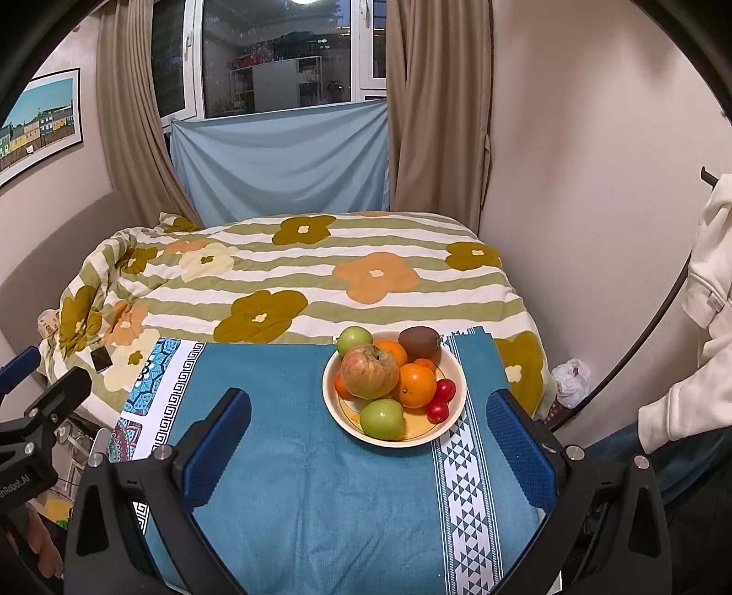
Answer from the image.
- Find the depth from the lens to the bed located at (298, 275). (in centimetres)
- Maybe 94.8 centimetres.
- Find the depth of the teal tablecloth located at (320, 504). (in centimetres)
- Maybe 27.8 centimetres.
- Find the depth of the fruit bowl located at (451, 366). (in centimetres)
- Maybe 40.6 centimetres.
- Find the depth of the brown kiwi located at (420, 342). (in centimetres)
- Maybe 40.2 centimetres.
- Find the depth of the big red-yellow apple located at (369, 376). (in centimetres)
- Maybe 31.8 centimetres.
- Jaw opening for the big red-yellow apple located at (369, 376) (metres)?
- I'd put it at 0.072 metres.
